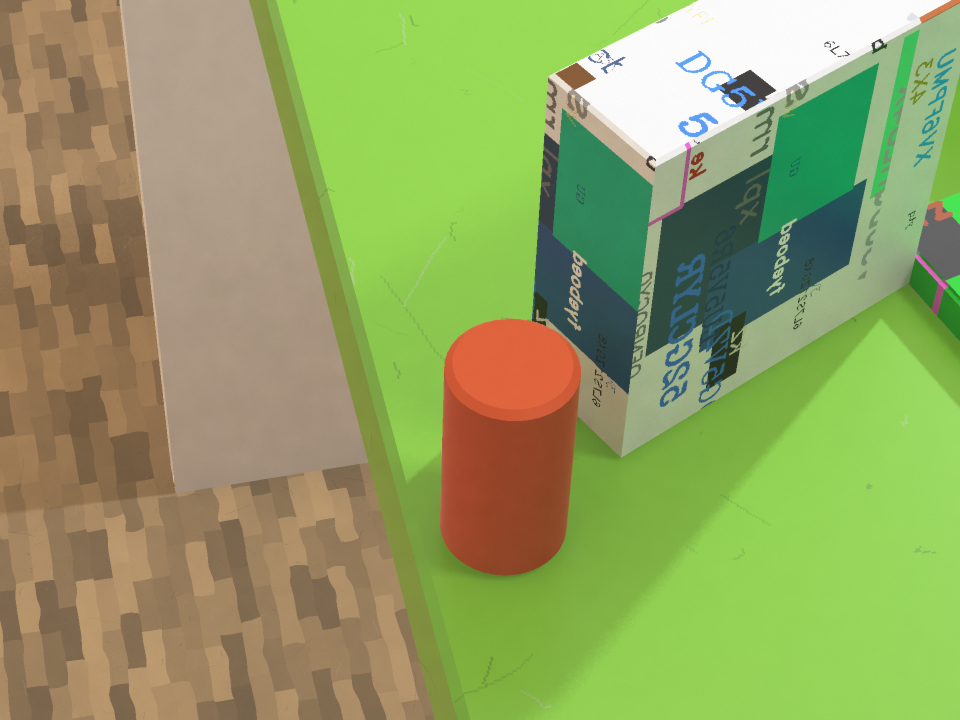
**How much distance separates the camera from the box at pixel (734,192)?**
0.421 m

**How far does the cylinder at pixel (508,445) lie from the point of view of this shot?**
0.408 m

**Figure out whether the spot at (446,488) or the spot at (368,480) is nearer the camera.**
the spot at (446,488)

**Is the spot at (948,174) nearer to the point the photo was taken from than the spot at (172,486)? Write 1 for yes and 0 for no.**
1

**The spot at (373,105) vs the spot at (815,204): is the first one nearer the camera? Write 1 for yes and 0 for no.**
0

